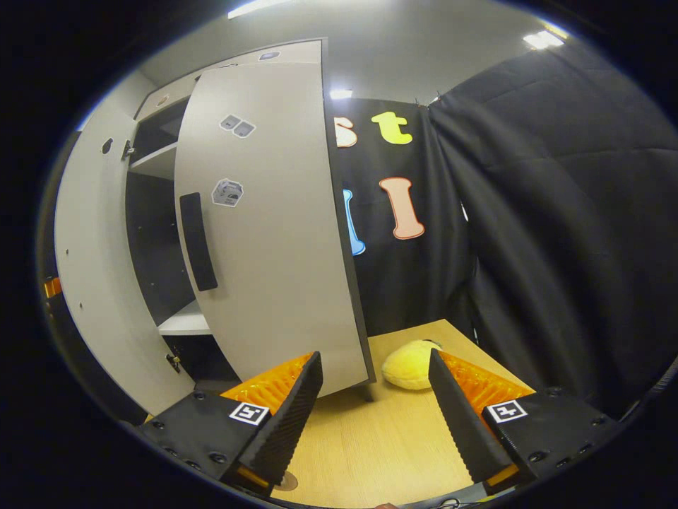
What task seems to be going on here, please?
The gripper seems to be reaching towards a soft yellow object, perhaps to pick it up.
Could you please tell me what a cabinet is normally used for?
Storing things.
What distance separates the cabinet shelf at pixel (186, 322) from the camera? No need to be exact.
41cm
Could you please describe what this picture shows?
A gripper with black and orange fingers is in front of a pale cabinet with an open door, beside a yellow plush-like object on a wooden surface and black curtains with colourful letters.
